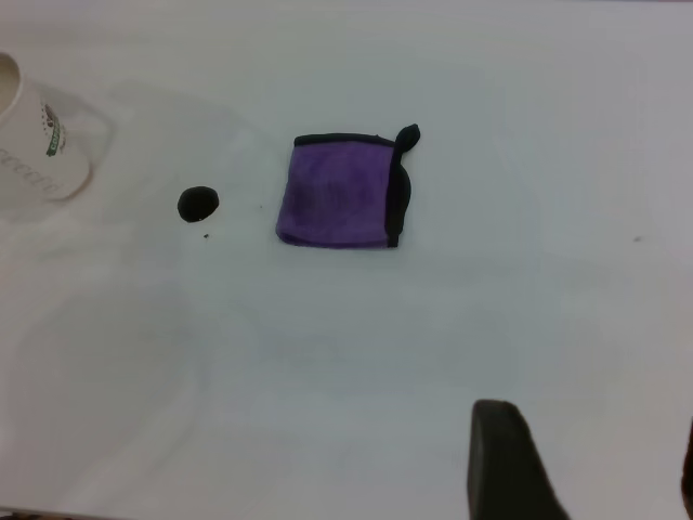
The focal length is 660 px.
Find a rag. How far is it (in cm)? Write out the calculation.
Pixel: (337, 194)
Opposite edges: (289, 173), (409, 193)
Apparent span = √((409 - 289)² + (193 - 173)²) = 122 px
Real span ≈ 11.4 cm
Depth = focal length × real span / apparent span = 660 × 11.4 / 122 = 61.7 cm
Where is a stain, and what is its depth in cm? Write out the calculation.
Pixel: (198, 204)
Opposite edges: (178, 204), (219, 204)
Apparent span = 219 - 178 = 41 px
Real span ≈ 3.8 cm
Depth = focal length × real span / apparent span = 660 × 3.8 / 41 = 61.2 cm
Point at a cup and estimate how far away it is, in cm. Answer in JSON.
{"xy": [38, 142], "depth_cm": 56.1}
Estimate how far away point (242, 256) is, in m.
0.577
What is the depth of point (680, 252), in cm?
55.0
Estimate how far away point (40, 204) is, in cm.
62.4
